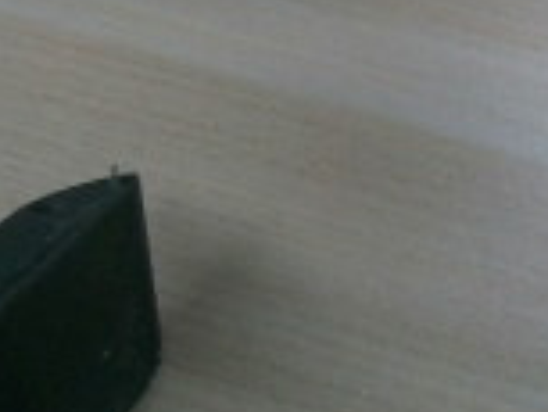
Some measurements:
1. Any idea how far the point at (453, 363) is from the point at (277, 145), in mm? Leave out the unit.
39
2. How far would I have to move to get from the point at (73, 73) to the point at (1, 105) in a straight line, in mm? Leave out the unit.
11
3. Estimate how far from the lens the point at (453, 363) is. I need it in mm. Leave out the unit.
95
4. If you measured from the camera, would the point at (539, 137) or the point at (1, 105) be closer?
point at (539, 137)
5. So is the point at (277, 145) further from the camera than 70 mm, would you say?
Yep.
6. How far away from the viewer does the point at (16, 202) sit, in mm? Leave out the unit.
118
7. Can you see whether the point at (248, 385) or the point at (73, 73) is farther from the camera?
point at (73, 73)
